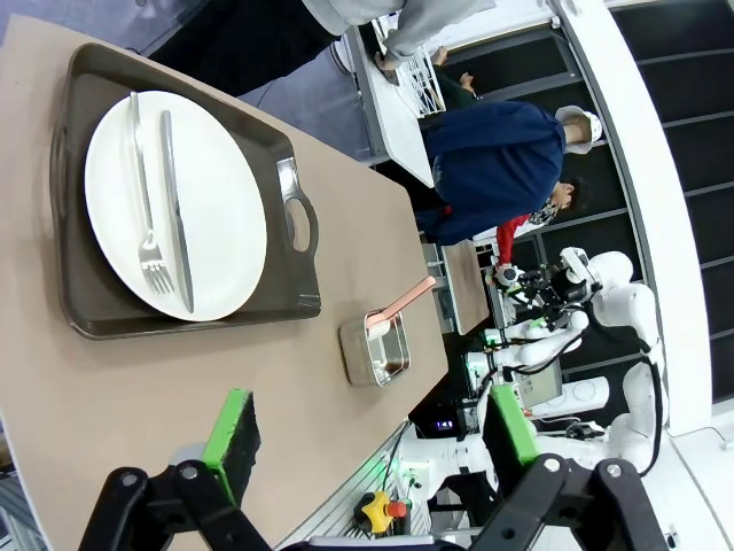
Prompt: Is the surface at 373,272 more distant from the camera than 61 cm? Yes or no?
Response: Yes.

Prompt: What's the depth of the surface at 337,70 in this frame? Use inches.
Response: 123.7 in.

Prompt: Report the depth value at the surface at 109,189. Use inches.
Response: That's 12.6 in.

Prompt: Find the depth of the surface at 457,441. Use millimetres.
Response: 1085 mm or so.

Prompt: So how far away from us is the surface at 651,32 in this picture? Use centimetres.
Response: About 312.2 cm.

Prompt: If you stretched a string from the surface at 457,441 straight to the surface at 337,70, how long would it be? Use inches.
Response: Best guess: 119.7 in.

